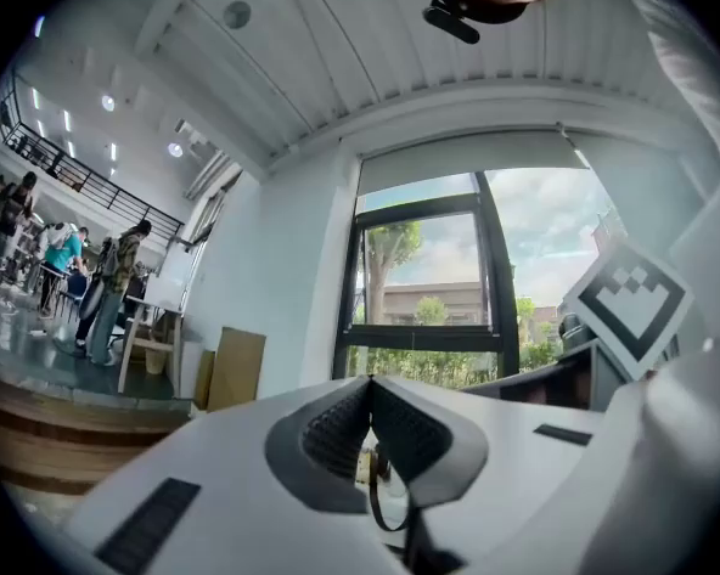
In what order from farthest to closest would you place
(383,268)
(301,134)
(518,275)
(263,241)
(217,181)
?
1. (217,181)
2. (301,134)
3. (263,241)
4. (383,268)
5. (518,275)

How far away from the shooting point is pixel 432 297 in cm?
98.7

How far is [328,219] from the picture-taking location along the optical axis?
107.0 cm

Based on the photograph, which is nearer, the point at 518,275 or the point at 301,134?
the point at 518,275

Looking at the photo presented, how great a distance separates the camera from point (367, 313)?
1152 millimetres

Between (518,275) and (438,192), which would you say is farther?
(438,192)

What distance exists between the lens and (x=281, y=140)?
1.602 meters

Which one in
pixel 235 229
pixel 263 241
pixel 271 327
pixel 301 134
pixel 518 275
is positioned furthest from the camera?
pixel 235 229

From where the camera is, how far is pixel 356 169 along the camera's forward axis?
55.29 inches

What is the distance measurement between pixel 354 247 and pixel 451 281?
67.4 cm

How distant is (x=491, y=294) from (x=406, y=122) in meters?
1.416

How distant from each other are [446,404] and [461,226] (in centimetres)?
119.6

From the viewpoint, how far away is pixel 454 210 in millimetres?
1037

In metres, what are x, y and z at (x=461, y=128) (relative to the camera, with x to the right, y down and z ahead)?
(0.784, -1.249, 1.044)

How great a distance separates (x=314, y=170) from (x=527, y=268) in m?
1.649

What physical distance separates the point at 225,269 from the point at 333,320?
1.350 metres

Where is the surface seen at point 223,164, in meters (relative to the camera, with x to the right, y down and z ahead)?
(-3.759, -3.331, 3.798)

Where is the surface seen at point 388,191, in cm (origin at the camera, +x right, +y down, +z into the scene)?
(21.8, -74.6, 131.5)

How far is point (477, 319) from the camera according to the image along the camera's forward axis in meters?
0.836

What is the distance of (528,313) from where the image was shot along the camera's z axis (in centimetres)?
68.5

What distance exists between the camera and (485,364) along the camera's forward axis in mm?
752

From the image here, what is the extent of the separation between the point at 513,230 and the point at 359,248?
3.185ft

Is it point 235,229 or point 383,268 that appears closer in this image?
point 383,268
